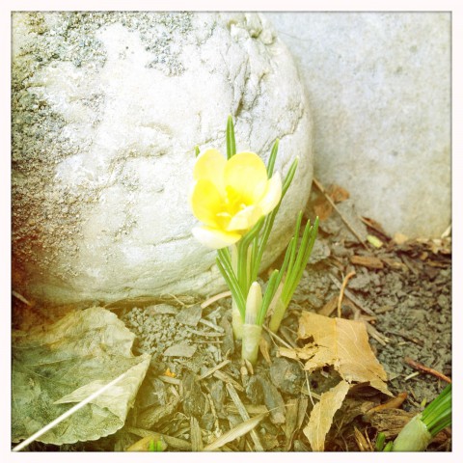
the yellow crocus flower seen at <231, 196>–the curled dead leaf seen at <340, 349> distance (millimeters): 96
the yellow crocus flower width estimate (millimeters): 42
